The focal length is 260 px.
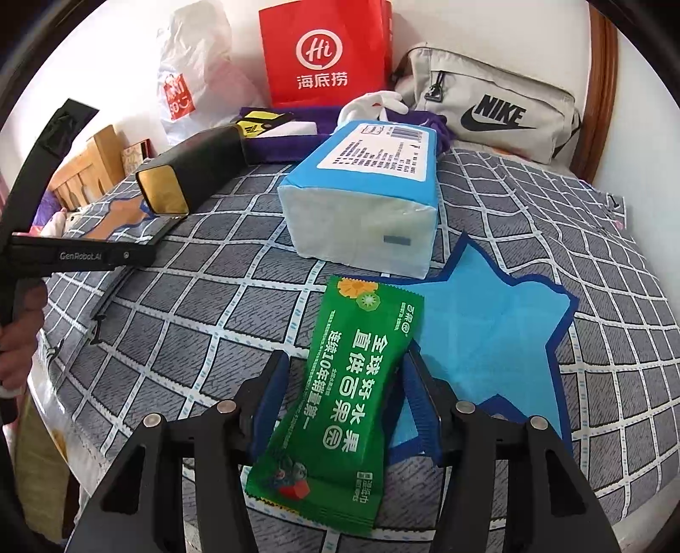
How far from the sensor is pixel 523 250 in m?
0.17

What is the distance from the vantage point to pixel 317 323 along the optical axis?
0.422 feet

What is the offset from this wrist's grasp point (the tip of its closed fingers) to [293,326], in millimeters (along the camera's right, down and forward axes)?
(-28, -17, 7)

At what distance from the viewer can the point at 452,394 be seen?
0.267 feet

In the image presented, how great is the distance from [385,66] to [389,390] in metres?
0.49

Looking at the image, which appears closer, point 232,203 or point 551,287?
point 551,287

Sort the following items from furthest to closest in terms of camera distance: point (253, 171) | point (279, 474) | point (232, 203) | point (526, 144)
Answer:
point (526, 144) → point (253, 171) → point (232, 203) → point (279, 474)

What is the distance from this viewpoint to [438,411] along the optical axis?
0.239 feet

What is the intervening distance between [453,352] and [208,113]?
1.799 ft

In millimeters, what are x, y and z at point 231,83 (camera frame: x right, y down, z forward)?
(-218, -393, 348)

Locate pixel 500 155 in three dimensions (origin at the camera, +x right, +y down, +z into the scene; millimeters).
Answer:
(257, -222, 336)

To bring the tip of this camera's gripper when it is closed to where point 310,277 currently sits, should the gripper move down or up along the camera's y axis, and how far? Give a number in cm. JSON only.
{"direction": "up", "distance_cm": 4.3}

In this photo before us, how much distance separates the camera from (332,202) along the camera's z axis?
0.13m

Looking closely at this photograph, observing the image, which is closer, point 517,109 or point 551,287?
point 551,287

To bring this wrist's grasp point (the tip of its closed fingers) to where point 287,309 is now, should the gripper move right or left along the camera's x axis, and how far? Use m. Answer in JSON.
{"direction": "left", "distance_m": 0.033}

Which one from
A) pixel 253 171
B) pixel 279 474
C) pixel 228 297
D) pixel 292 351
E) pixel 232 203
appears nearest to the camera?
pixel 279 474

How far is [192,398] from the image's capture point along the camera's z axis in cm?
11.1

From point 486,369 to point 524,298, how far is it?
5.8 cm

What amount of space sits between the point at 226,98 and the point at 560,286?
1.860 ft

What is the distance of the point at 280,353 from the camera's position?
4.38 inches

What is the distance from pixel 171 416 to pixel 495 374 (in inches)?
6.52

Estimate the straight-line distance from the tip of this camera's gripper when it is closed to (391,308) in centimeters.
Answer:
3.5

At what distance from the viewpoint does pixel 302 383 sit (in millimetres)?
115

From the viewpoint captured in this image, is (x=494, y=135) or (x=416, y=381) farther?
(x=494, y=135)

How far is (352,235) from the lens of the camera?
0.483ft

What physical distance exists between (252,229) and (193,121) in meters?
0.40

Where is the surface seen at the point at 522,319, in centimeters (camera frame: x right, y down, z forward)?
(10.3, 1.7, 12.6)
